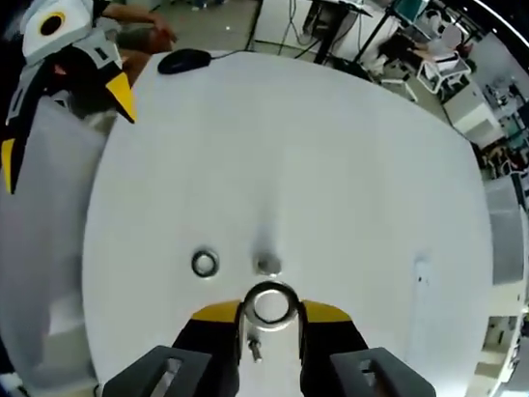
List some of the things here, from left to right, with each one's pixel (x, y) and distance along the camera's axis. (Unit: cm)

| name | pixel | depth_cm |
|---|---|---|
| black computer mouse | [179, 61] | 29.4 |
| small metal bolt | [254, 346] | 21.9 |
| small metal bolt | [265, 264] | 25.3 |

